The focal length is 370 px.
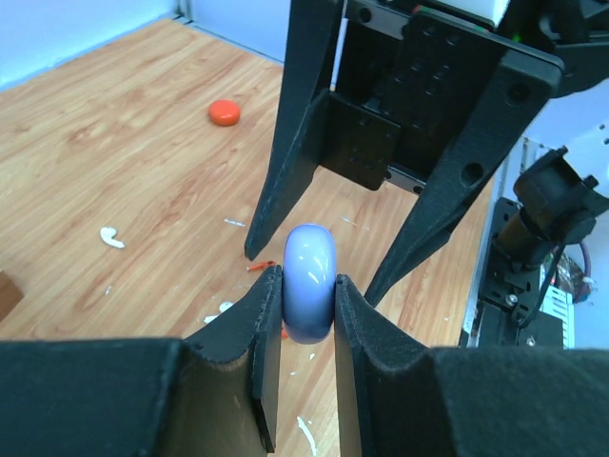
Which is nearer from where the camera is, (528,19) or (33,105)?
(528,19)

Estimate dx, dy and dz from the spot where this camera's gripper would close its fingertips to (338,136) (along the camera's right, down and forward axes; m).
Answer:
(0.016, -0.070, 0.054)

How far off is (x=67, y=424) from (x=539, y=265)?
1.769 feet

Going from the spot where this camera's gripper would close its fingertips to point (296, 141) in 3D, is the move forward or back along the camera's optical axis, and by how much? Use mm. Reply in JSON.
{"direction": "forward", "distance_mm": 20}

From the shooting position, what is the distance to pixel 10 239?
394 mm

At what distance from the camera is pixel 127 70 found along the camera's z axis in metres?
0.618

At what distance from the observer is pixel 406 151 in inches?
7.58

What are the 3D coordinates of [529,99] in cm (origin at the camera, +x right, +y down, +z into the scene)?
(7.8, -4.7, 13.1)

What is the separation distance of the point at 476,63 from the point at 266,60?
0.652m

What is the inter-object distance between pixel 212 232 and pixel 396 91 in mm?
324

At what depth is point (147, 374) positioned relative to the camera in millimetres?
37

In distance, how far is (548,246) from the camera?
0.438m

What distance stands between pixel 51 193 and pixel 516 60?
19.36 inches

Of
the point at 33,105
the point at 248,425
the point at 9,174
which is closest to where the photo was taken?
the point at 248,425

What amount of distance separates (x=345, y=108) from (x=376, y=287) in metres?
0.091

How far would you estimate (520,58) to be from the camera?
132 millimetres

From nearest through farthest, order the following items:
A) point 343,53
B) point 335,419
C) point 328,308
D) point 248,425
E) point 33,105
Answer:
point 248,425 < point 328,308 < point 343,53 < point 335,419 < point 33,105

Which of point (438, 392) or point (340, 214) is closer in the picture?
point (438, 392)

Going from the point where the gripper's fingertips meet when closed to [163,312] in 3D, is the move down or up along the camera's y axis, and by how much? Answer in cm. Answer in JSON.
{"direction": "down", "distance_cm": 6.3}

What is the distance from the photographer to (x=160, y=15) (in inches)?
30.89

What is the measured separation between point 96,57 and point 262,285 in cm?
69.3

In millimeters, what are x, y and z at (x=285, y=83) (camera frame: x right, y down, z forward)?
(-11, -66, 165)

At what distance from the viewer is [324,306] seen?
0.133 meters

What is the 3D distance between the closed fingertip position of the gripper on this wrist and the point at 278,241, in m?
0.306

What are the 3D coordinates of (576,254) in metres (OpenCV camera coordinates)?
(0.372, 0.032, 0.515)

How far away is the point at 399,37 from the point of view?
15.9 centimetres

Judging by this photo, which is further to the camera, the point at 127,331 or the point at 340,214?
the point at 340,214
